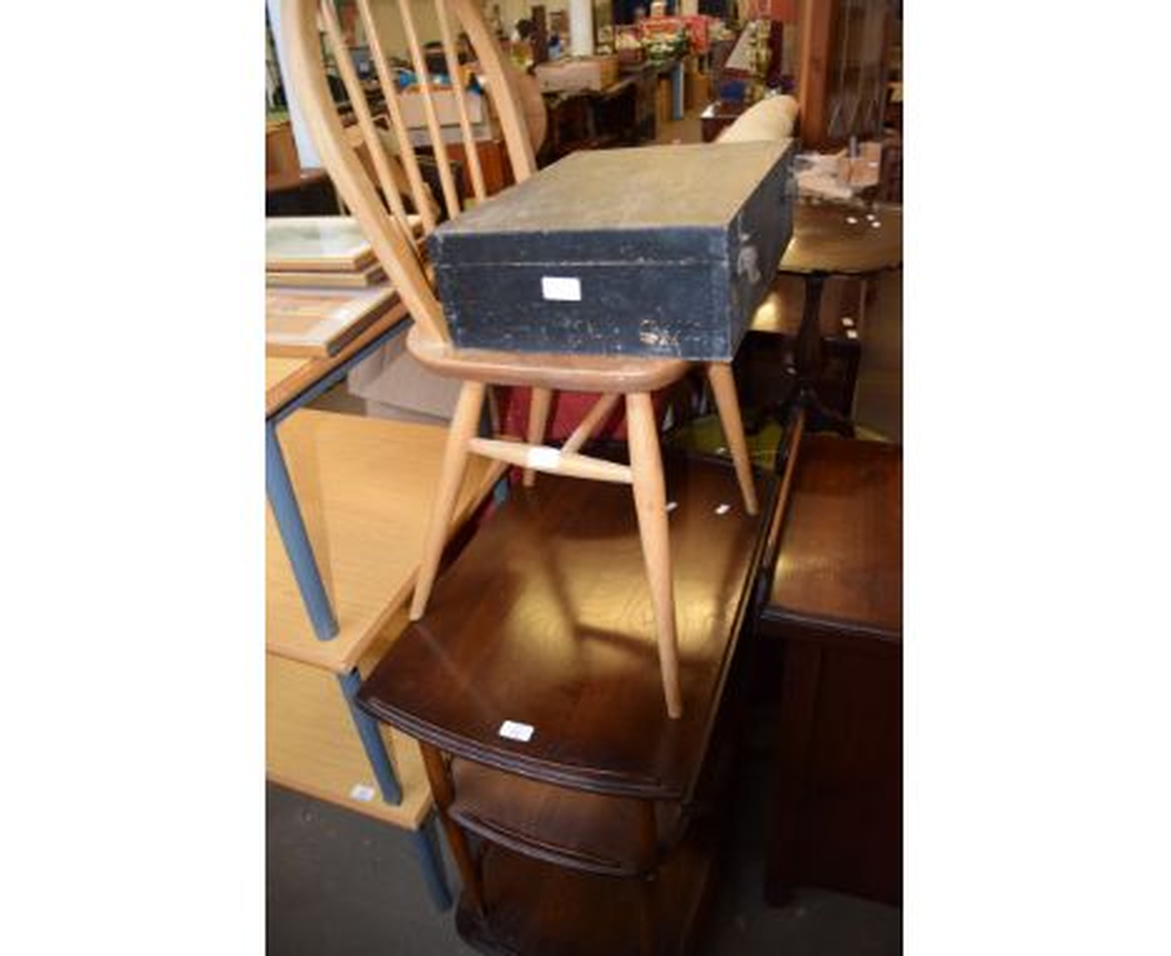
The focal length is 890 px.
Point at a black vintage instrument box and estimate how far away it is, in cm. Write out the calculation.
Position in the image: (621, 254)
Edges: (441, 291), (791, 216)
Apparent size = √((791 − 441)² + (291 − 216)²) = 358 px
Actual size ≈ 42.1 cm
Distance from the camera = focal length × actual size / apparent size = 890 × 42.1 / 358 = 104.7 cm
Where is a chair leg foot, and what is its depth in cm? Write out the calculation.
Position in the image: (654, 536)
Edges: (639, 394), (676, 717)
Apparent size = √((676 − 639)² + (717 − 394)²) = 325 px
Actual size ≈ 41.1 cm
Distance from the camera = focal length × actual size / apparent size = 890 × 41.1 / 325 = 112.6 cm
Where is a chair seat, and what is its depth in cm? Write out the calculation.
Position in the image: (549, 369)
Edges: (411, 351), (681, 376)
Apparent size = √((681 − 411)² + (376 − 351)²) = 271 px
Actual size ≈ 34.0 cm
Distance from the camera = focal length × actual size / apparent size = 890 × 34.0 / 271 = 111.7 cm
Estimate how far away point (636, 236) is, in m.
0.980
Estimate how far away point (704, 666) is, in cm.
120.2
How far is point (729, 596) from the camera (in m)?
1.303
